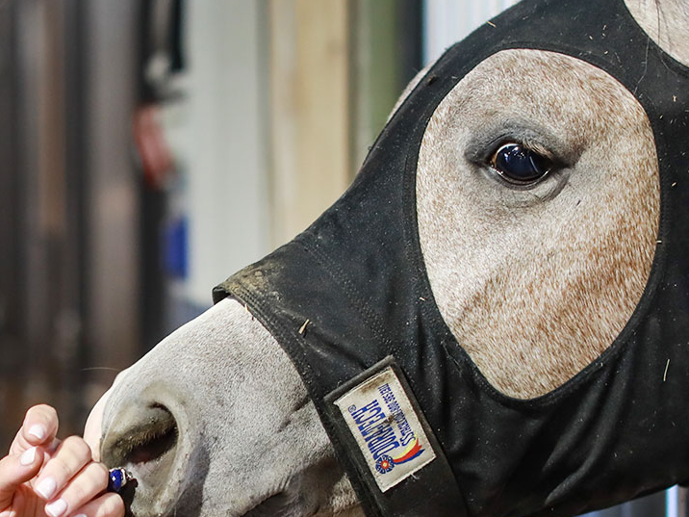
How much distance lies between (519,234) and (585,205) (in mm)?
39

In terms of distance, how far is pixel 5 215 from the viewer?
3996 mm

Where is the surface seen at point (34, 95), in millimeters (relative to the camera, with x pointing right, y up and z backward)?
(-852, 451, -3478)

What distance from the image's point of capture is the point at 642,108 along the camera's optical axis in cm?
75

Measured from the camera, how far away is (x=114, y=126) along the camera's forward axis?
7.91ft

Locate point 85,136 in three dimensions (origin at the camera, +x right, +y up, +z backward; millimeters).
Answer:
(-575, 273, -2814)

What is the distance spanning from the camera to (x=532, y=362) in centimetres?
74

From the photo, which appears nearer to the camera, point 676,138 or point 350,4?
point 676,138

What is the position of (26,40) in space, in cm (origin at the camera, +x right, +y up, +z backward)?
(-88, 60, -350)

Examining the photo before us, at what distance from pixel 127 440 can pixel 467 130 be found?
0.26m

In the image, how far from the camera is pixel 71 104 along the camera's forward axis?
286 cm

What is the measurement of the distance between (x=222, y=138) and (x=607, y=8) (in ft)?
2.96

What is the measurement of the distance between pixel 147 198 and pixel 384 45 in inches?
26.0

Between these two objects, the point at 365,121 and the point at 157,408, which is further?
the point at 365,121

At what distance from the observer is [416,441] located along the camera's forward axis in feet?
2.39

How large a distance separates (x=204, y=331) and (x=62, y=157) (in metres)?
2.55

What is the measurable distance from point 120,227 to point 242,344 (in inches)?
64.3

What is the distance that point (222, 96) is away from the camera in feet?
5.33

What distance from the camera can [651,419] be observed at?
0.75m

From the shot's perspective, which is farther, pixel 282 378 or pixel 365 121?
pixel 365 121

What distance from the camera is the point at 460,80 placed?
2.53ft
